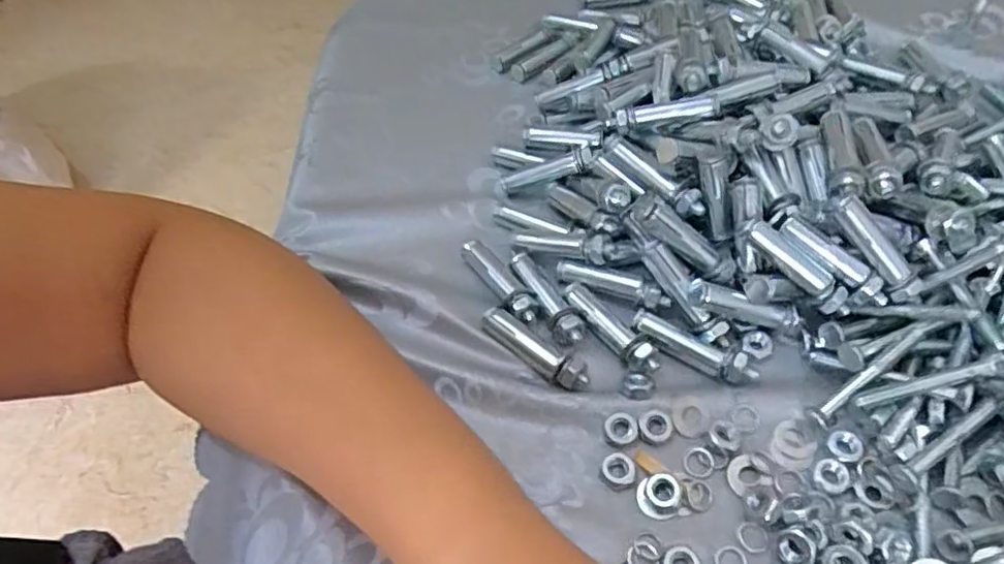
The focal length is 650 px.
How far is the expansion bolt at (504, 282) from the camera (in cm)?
30.8
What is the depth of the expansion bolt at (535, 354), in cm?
28.3
